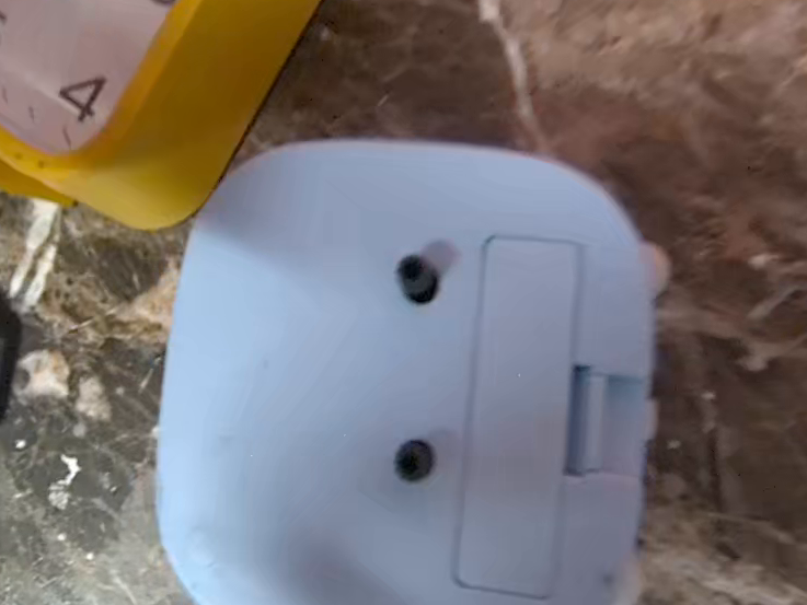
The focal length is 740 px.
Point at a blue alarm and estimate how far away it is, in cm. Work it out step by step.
Location: (400, 411)
Edges: (164, 377), (652, 434)
Span in pixels = √((652 − 164)² + (434 − 377)²) = 491 px
Actual span ≈ 8.6 cm
Depth = focal length × actual span ÷ span in pixels = 740 × 8.6 ÷ 491 = 13.0 cm
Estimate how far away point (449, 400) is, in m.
0.126
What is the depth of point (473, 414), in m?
0.126
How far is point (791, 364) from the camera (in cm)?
15.8
